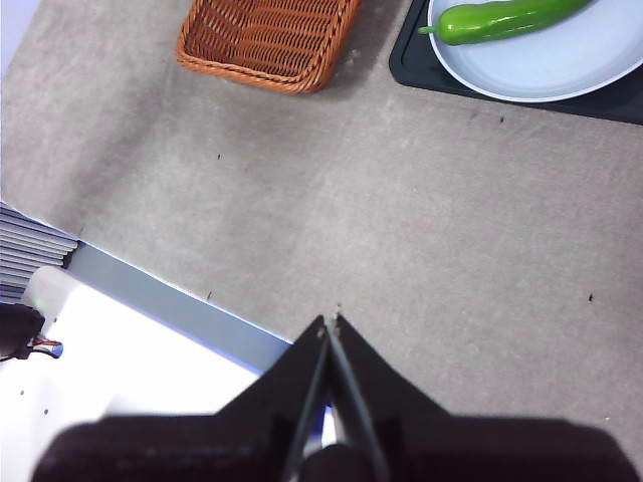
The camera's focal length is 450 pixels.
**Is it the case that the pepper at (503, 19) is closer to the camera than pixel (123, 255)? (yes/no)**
Yes

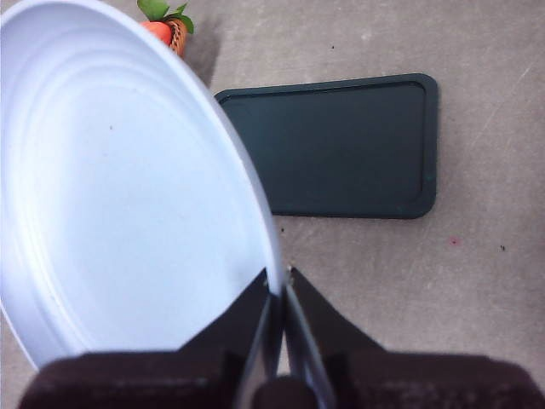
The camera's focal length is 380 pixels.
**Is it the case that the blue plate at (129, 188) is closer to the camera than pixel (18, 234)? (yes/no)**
Yes

